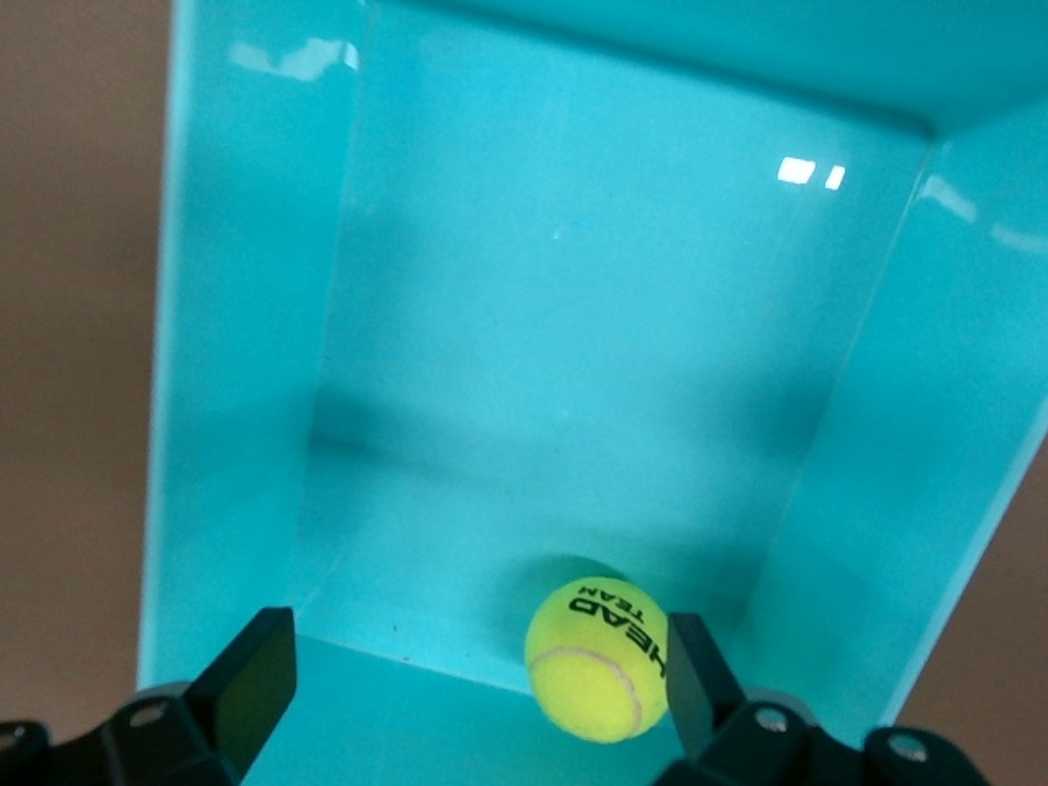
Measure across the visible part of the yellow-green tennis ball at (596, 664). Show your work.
True size ≈ 6.2 cm
Edges: (596, 578), (596, 740)
Apparent size = 740 − 578 = 162 px
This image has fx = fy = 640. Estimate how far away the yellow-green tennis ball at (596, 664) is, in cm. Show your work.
Distance = focal length × true size ÷ apparent size = 640 × 6.2 ÷ 162 = 24.5 cm
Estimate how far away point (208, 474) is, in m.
0.221
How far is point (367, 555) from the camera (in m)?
0.302
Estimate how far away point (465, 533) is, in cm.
29.4
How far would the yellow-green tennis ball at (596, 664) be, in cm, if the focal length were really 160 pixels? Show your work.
Distance = focal length × true size ÷ apparent size = 160 × 6.2 ÷ 162 = 6.1 cm
